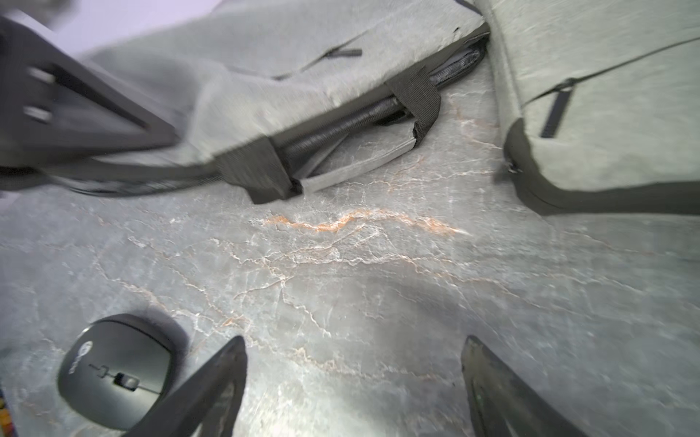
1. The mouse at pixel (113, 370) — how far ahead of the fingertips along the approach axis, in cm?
5
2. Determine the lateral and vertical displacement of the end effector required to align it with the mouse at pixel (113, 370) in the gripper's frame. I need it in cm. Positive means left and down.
+18, +9
